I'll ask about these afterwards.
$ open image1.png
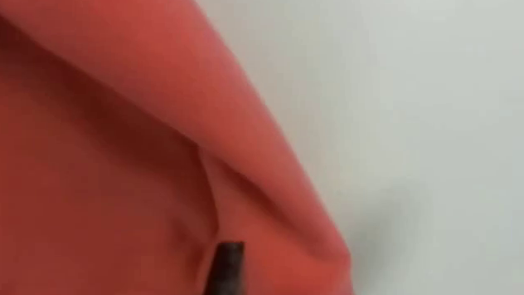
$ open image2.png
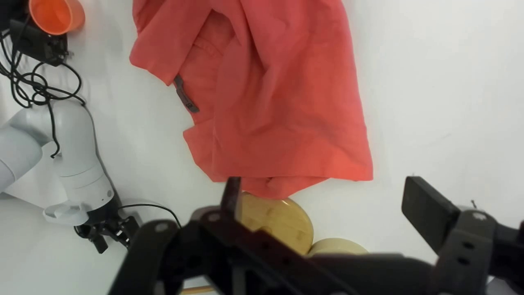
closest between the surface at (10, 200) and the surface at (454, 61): The surface at (454, 61).
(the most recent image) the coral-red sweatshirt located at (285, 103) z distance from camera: 401 millimetres.
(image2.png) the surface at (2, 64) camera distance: 525 millimetres.
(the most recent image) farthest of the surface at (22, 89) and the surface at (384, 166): The surface at (22, 89).
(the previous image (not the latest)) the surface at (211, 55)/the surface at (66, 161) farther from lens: The surface at (66, 161).
